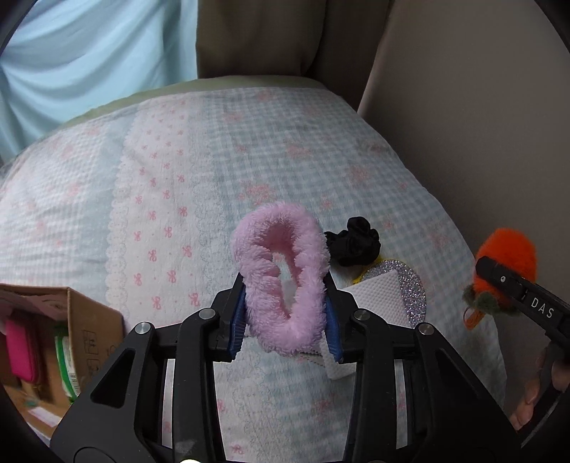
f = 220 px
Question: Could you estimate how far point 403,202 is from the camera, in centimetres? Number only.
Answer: 32.8

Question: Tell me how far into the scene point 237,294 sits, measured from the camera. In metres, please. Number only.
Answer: 0.088

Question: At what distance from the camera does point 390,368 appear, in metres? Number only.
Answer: 0.048

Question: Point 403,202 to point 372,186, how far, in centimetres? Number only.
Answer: 6.1

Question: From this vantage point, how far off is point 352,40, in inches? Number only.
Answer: 19.6

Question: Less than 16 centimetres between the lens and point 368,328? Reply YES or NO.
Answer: YES

